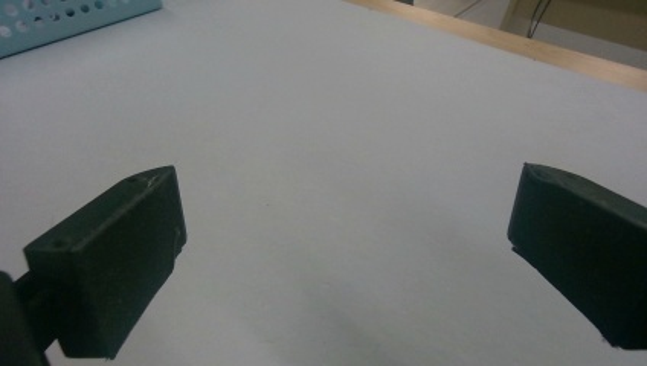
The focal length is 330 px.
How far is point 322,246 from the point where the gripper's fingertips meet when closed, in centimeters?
8.2

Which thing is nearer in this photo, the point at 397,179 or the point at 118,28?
the point at 397,179

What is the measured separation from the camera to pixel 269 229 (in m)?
0.195

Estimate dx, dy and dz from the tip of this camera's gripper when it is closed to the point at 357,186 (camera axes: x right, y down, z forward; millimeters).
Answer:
(14, -4, 106)

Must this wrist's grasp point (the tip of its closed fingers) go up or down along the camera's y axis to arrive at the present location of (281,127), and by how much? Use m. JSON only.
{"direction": "up", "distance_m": 0.050}

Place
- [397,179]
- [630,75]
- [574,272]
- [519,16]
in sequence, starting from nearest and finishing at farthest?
[574,272], [397,179], [630,75], [519,16]

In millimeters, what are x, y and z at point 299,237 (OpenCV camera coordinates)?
(-13, 31, 192)

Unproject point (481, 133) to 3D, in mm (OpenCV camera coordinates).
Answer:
(123, -38, 256)

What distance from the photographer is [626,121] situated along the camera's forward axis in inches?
10.54

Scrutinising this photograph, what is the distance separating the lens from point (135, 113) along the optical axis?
0.270 meters

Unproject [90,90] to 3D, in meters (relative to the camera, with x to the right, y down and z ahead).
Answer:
(-0.206, -0.082, 0.291)

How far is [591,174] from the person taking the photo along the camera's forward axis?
0.743 feet

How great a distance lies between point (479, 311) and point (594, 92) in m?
0.260

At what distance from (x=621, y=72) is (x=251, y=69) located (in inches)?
15.42

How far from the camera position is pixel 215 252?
0.606 ft

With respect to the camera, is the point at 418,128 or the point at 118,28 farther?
the point at 118,28

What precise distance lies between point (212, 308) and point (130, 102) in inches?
8.14

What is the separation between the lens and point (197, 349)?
0.494ft

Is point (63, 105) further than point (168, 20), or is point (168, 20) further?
point (168, 20)

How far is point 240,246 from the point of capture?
188 millimetres

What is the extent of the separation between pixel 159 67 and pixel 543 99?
355 mm

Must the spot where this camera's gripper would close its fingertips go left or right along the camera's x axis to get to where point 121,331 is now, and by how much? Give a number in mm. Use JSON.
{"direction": "left", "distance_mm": 48}

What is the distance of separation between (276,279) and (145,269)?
0.108 metres

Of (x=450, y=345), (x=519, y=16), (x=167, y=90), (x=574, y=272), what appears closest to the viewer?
(x=574, y=272)

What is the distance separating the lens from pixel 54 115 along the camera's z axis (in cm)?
26.7

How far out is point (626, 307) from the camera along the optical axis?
63 millimetres

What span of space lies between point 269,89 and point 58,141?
0.167 metres
